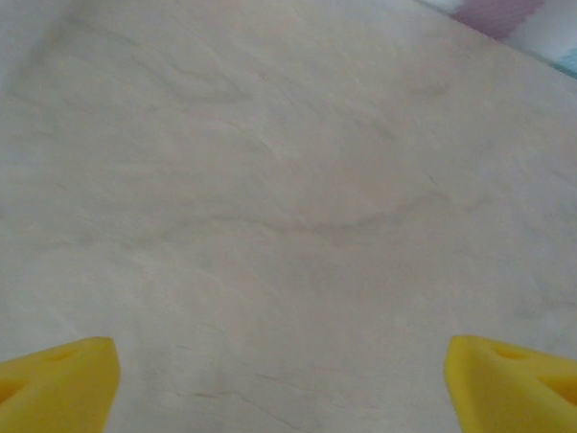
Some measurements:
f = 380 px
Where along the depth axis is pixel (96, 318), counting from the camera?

I'd say 22.3cm.

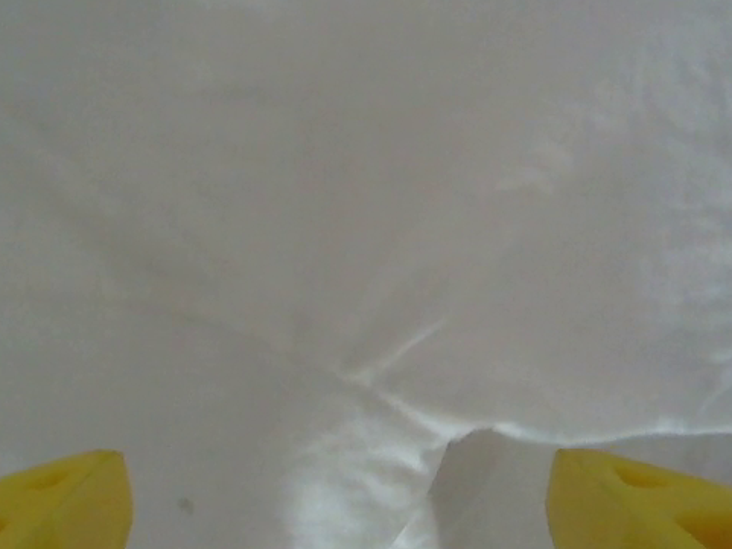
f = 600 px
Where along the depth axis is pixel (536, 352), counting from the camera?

I'd say 24.9cm.

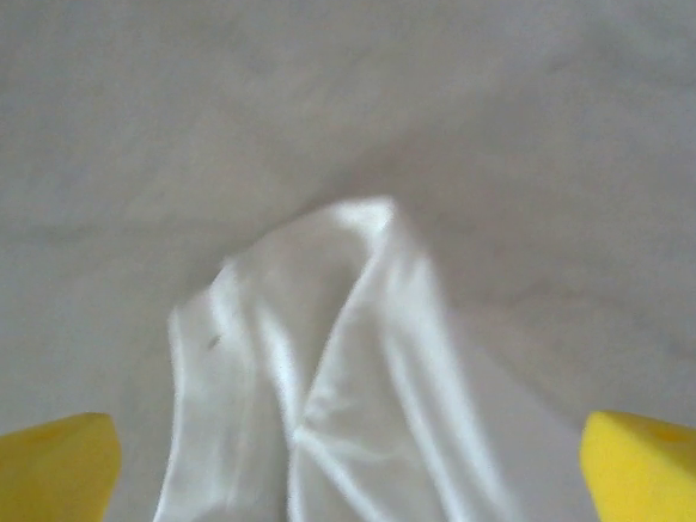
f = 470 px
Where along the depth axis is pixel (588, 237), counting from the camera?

I'd say 20.0cm.

